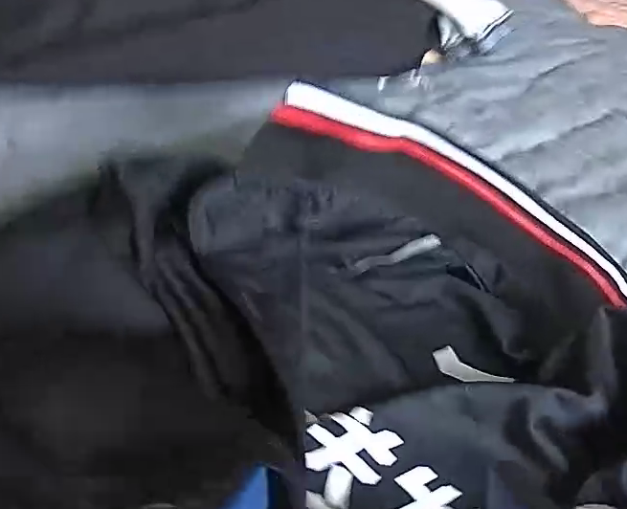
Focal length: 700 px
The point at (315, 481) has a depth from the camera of 22 centimetres.
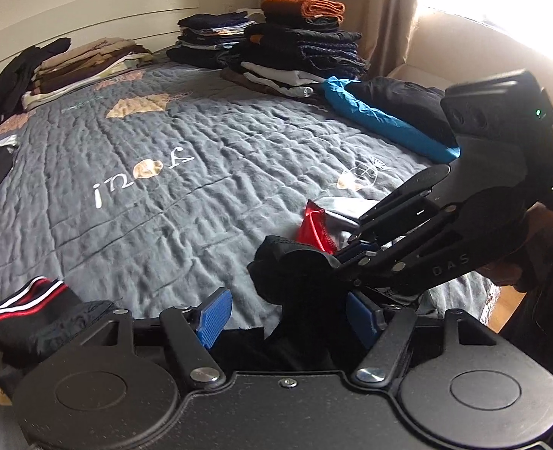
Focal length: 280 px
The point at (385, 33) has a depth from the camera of 117 centimetres.
